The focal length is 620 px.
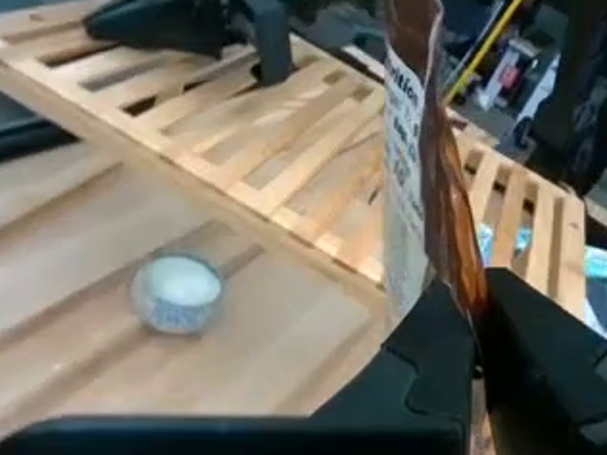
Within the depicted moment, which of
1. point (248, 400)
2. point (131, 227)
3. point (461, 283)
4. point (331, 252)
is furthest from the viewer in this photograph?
point (131, 227)

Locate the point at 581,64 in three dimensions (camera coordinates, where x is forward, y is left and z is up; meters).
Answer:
(0.659, -0.315, 0.186)

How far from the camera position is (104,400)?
42.8 cm

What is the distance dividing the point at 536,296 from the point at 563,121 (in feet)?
2.324

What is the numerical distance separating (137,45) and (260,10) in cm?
10.0

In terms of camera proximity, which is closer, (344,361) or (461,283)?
(461,283)

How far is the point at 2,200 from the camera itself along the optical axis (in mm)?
524

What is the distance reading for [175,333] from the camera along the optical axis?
0.484m

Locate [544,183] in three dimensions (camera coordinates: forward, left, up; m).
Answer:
(0.517, -0.210, 0.038)

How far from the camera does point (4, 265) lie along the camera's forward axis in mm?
480

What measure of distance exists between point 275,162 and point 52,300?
0.201 meters

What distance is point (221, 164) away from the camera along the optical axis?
360mm

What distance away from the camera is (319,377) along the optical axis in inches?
19.66

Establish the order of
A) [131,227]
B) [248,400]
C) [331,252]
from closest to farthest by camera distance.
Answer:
[331,252] < [248,400] < [131,227]

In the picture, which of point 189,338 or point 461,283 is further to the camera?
point 189,338

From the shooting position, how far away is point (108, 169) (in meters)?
0.595

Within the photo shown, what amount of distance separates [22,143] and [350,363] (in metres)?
0.338

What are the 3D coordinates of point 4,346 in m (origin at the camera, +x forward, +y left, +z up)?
(0.433, 0.186, -0.074)

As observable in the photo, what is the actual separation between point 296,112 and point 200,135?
0.083m

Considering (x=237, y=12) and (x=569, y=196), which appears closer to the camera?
(x=237, y=12)

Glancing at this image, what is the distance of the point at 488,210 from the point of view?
17.90 inches

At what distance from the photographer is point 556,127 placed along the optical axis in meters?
0.731

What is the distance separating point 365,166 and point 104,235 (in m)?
0.237
